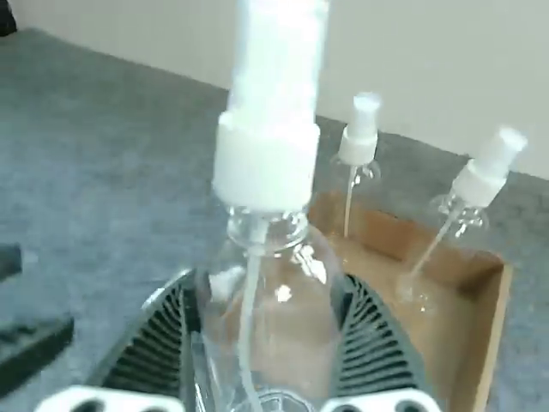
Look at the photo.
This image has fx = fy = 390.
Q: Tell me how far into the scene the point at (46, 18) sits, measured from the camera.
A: 582 mm
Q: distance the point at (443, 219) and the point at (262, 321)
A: 171 mm
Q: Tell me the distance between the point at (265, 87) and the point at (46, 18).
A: 667 mm
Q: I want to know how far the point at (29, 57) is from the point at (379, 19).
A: 492 mm
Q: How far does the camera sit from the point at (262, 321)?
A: 104 mm
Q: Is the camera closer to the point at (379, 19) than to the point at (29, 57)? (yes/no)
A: Yes
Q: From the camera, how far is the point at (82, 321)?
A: 273 mm
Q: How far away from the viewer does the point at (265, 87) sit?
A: 80 mm
